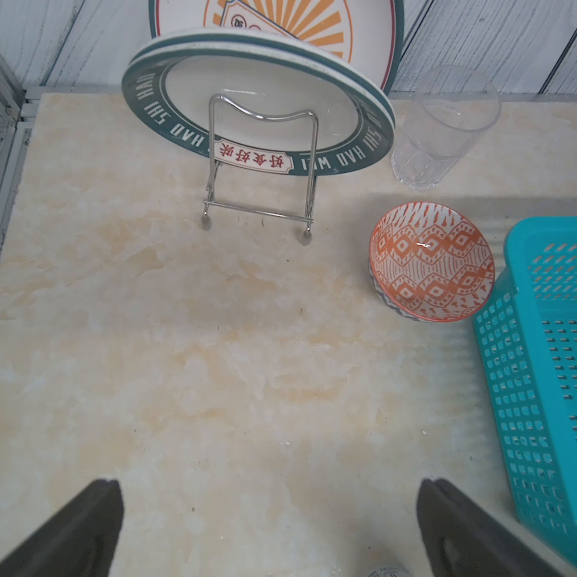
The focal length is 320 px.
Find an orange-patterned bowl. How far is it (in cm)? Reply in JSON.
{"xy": [433, 271], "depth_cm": 33.9}
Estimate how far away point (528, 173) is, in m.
0.40
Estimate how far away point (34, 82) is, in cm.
43.4
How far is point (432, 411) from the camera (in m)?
0.31
